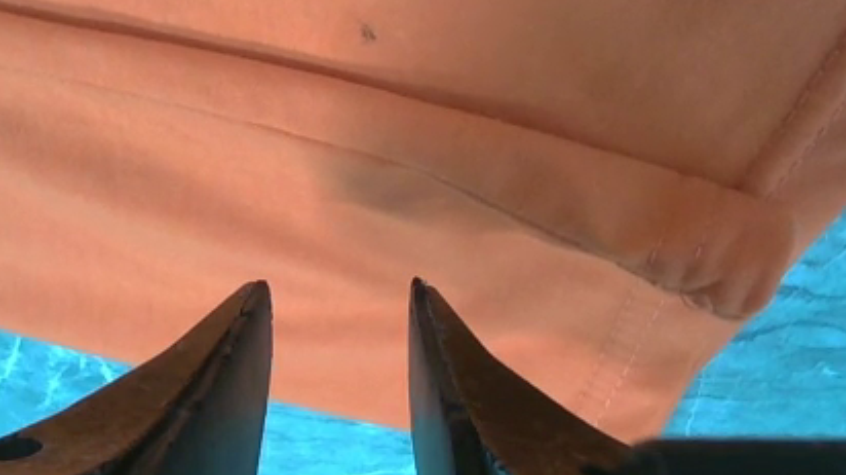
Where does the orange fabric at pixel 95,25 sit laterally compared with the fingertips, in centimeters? 4.5 centimeters to the left.
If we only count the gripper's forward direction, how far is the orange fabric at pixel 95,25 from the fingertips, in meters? About 0.039 meters.
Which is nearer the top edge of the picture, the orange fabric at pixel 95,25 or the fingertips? The orange fabric at pixel 95,25.
